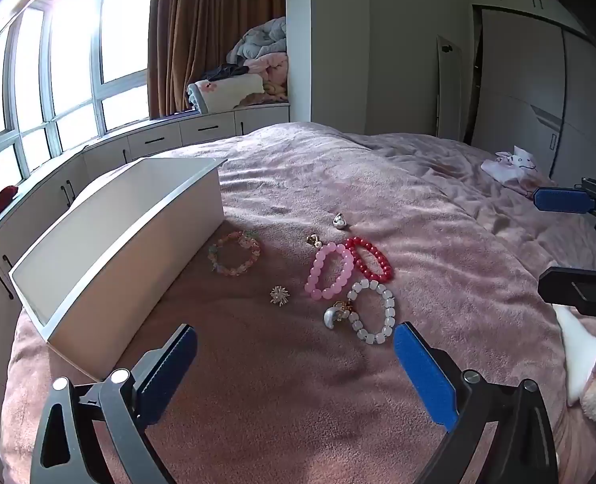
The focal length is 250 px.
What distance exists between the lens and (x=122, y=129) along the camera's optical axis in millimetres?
1345

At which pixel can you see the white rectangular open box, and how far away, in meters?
(132,237), 0.180 meters

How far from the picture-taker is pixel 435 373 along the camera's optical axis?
6.7 centimetres

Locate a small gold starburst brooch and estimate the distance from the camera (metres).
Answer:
(280, 295), 0.253 metres

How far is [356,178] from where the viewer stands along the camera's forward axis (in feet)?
1.367

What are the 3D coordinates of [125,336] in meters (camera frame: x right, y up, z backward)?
(-0.176, -0.093, -0.190)

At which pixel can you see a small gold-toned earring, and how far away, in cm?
(314,240), 32.5 cm

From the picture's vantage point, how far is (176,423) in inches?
5.59

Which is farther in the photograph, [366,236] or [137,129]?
[137,129]

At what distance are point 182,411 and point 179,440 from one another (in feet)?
0.090

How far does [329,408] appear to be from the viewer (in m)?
0.163

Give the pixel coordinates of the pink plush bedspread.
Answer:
[291,401]

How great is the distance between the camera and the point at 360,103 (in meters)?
1.316

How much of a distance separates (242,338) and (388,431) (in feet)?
0.513

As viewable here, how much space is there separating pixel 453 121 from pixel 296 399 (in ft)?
8.049

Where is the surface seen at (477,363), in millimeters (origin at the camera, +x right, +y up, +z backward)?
(179, -117, -171)

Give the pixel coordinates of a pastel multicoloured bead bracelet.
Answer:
[235,253]

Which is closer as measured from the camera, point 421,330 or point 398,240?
point 421,330

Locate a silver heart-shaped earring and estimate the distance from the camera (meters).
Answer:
(340,221), 0.347 meters

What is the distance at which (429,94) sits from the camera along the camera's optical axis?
4.983 ft

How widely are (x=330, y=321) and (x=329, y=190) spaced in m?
0.255

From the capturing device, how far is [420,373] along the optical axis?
7.7 centimetres
